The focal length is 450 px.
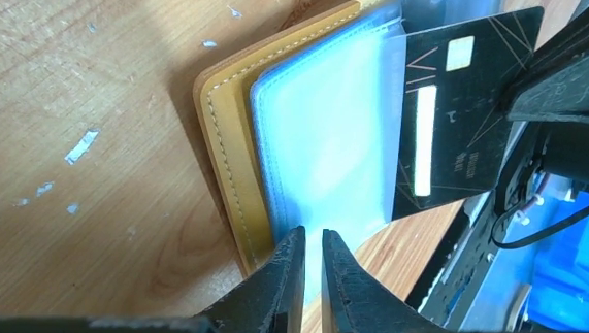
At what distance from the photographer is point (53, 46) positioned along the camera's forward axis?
0.084m

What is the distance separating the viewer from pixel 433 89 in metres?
0.148

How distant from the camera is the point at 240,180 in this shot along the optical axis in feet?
0.401

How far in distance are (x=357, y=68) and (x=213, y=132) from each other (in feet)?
0.164

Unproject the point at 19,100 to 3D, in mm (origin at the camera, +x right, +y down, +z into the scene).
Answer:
(-49, -12, 82)

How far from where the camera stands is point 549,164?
1.349 feet

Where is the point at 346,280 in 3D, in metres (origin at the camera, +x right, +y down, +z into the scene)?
(0.011, 0.025, 0.096)

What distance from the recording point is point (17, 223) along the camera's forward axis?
8.7cm

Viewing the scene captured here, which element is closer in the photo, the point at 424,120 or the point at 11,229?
the point at 11,229

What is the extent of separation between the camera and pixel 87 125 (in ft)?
0.304

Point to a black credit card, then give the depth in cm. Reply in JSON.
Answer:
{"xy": [458, 109], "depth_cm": 15.6}

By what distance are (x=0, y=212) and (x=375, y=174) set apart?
0.117 metres

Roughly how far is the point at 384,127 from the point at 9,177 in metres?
0.109

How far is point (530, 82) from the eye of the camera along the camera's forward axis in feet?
0.489

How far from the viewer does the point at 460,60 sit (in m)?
0.143

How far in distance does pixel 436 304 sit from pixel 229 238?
247mm

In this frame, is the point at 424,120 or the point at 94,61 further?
the point at 424,120

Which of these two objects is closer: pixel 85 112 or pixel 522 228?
pixel 85 112
